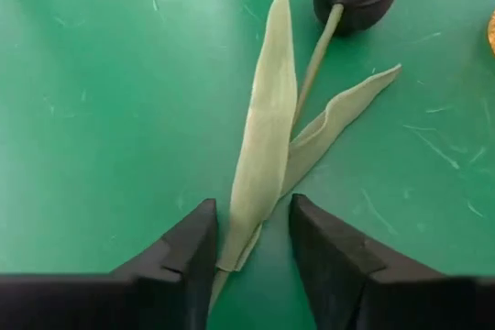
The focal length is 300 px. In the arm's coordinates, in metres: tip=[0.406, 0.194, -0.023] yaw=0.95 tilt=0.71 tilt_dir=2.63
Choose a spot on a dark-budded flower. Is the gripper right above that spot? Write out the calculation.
Dark-budded flower: at (264, 155)
Where the gripper would land: (255, 216)
Error right in the picture ≈ 0.003 m
Error up in the picture ≈ 0.016 m
Picture right, in the arm's axes = (cos(yaw), sin(yaw)) = (cos(0.95), sin(0.95)) = (0.582, 0.813)
Picture up, in the arm's axes = (-sin(yaw), cos(yaw)) = (-0.813, 0.582)
Move = error right × picture right + error up × picture up = 0.003 × (0.582, 0.813) + 0.016 × (-0.813, 0.582) = (-0.011, 0.012) m
New position = tip + move = (0.406, 0.194) + (-0.011, 0.012) = (0.395, 0.206) m
Distance to move = √((-0.011)² + 0.012²) = 0.016 m
Lined up (within 0.02 m)? 0.016 < 0.02, so yes
